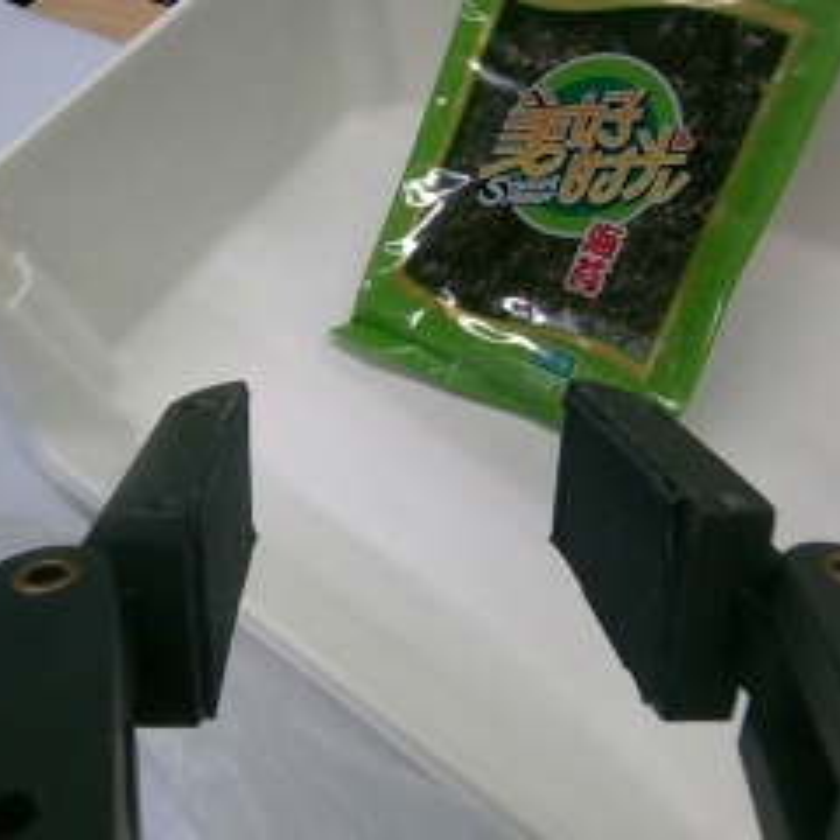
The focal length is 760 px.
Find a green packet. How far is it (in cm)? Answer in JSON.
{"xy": [617, 120], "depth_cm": 21.1}
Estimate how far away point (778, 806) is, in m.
0.07
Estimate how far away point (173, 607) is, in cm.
7.2
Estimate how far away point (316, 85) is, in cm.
29.4
